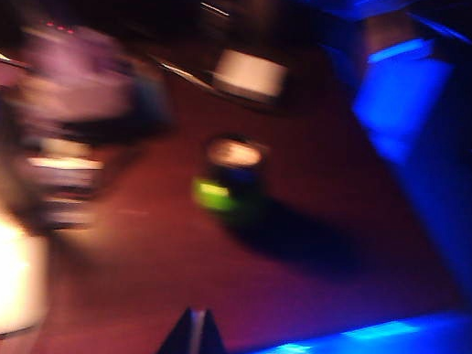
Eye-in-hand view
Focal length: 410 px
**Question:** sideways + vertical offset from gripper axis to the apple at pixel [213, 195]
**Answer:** 2.2 centimeters left, 20.4 centimeters down.

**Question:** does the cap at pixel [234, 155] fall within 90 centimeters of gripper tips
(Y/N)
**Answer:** Y.

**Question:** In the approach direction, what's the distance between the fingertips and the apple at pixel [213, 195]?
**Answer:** 33.7 centimeters.

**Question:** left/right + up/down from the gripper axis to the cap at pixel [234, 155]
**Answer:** 0.3 centimeters right, 15.2 centimeters down.

